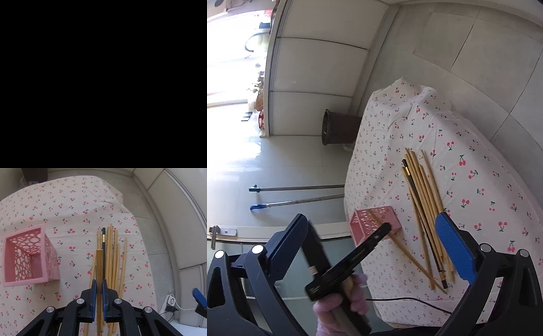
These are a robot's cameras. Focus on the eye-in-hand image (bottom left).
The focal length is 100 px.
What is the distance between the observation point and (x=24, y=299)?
14.6 cm

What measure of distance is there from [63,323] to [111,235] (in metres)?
0.223

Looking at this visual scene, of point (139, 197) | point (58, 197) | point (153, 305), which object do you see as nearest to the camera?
point (153, 305)

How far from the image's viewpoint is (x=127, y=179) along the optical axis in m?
0.855

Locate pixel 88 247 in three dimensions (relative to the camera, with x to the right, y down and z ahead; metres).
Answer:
(-0.036, -0.012, 0.223)

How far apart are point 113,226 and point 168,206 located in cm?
61.5

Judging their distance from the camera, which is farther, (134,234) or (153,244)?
(153,244)

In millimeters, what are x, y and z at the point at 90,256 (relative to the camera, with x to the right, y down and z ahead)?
(-30, 10, 218)

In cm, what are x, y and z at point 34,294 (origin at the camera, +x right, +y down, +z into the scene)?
(-15.1, 9.3, 15.9)

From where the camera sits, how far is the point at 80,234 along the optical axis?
0.226 metres

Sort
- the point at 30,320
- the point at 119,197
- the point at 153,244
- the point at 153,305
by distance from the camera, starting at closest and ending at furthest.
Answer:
1. the point at 30,320
2. the point at 153,305
3. the point at 119,197
4. the point at 153,244

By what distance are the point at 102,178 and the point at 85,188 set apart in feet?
2.253

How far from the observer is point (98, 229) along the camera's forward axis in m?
0.243

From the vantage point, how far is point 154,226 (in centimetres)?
69.1

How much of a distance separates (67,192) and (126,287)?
12.81 inches

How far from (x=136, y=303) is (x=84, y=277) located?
14.6 centimetres

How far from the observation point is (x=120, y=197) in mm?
362

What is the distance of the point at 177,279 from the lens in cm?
54.4

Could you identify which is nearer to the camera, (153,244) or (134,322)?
(134,322)

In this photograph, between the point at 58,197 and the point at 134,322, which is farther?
the point at 58,197

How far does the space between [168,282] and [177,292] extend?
12.5cm

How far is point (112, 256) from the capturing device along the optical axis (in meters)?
0.232

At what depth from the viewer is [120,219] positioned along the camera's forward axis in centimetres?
27.4
